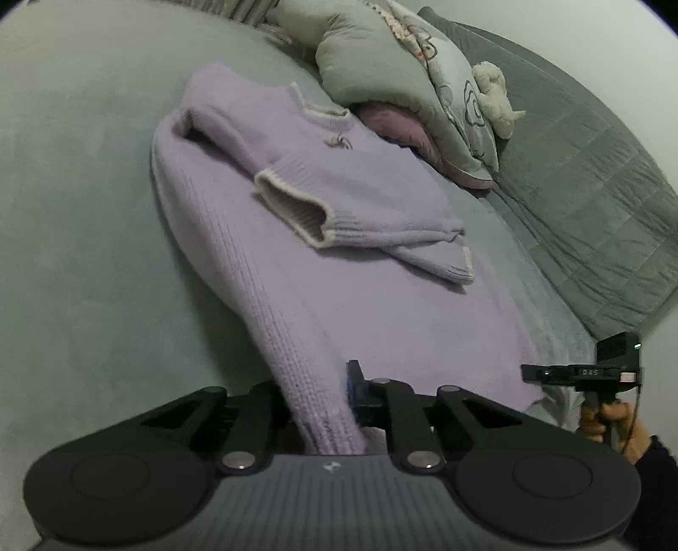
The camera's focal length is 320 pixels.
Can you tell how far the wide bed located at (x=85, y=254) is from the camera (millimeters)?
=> about 125 millimeters
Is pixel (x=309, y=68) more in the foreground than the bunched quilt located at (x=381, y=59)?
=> no
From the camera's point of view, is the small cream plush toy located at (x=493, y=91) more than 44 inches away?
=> no
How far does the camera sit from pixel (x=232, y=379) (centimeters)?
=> about 14.0 centimeters
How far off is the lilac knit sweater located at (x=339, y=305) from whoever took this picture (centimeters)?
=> about 19.6 centimeters
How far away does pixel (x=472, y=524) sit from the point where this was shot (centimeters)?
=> about 3.9 centimeters
